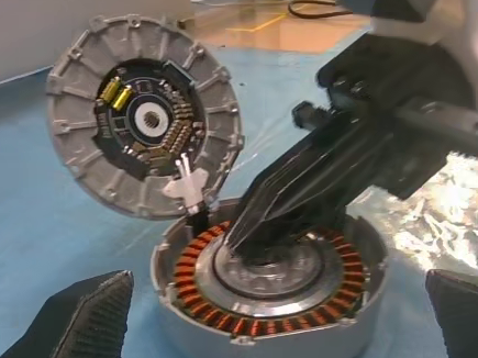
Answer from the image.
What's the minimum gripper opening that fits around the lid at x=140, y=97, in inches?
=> About 3.0 in
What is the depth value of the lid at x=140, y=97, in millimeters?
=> About 172 mm
